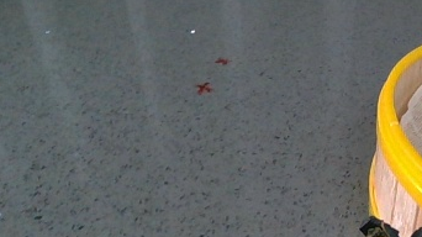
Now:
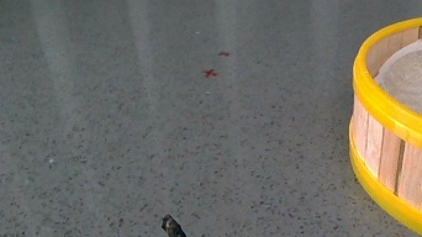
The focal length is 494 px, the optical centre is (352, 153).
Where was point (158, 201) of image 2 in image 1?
out of view
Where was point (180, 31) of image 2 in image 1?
[174, 30]
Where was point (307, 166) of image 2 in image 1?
[316, 227]
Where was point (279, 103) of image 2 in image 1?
[284, 131]
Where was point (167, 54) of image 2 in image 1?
[155, 61]
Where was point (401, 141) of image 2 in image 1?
out of view
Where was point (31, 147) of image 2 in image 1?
out of view
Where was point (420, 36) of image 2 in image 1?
out of view
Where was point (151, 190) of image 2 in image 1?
out of view
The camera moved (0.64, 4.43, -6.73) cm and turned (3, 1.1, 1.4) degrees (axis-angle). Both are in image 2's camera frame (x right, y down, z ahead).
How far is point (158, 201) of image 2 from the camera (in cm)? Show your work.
Match in image 1: out of view, so can't triangulate
Estimated depth ~ 28.2 cm
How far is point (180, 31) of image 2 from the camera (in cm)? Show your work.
Match in image 1: (174, 30)
Lens distortion: small
Without the rotation = (174, 30) rotated by (-3, -1.1, -1.4) degrees = (163, 61)
Parallax in y = 61 - 31 = 30 px
Pixels from centre = 61 - 153 = -92 px
Depth = (focal length * move down - pixels from centre * move ahead) / parallax = (494 * 4.43 - (-92) * (-6.73)) / 30 = (2188.42 - 619.16) / 30 = 1569.26 / 30 = 52.3 cm
